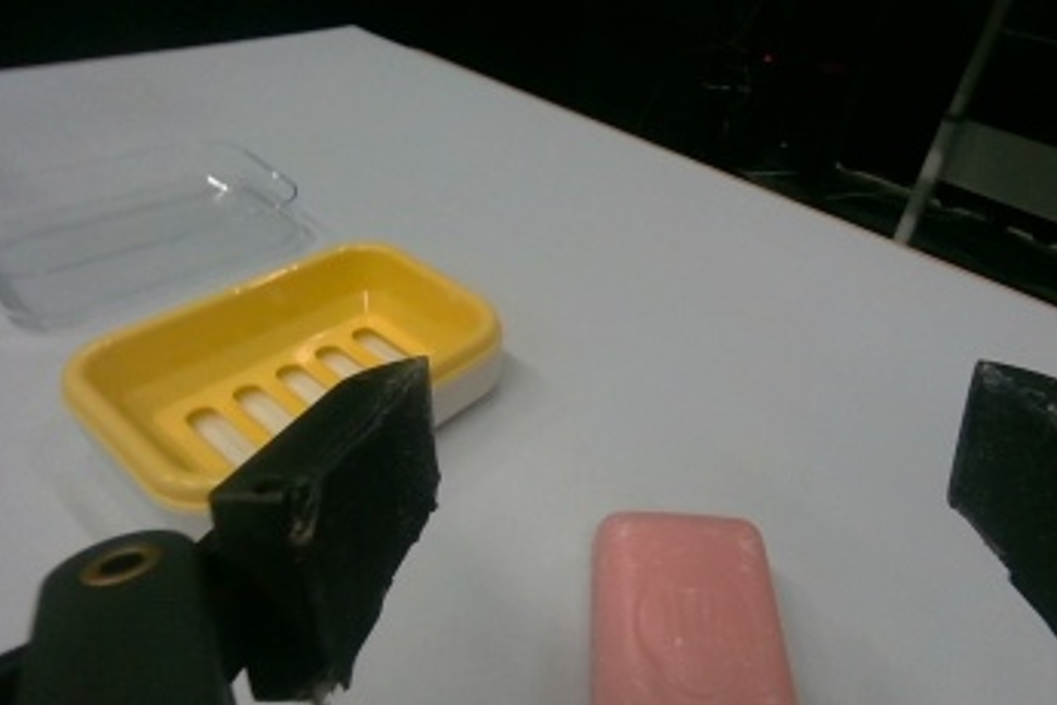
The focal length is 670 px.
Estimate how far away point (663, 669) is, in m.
0.169
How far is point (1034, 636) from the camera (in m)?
0.224
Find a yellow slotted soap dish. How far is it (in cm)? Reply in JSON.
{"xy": [274, 375], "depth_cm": 25.7}
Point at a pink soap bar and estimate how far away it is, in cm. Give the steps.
Pixel: (690, 636)
Endpoints: (592, 623), (779, 623)
Size in pixels = 779 - 592 = 187 px
Actual size ≈ 5.2 cm
Distance = focal length · actual size / size in pixels = 670 · 5.2 / 187 = 18.6 cm
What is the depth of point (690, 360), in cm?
31.7
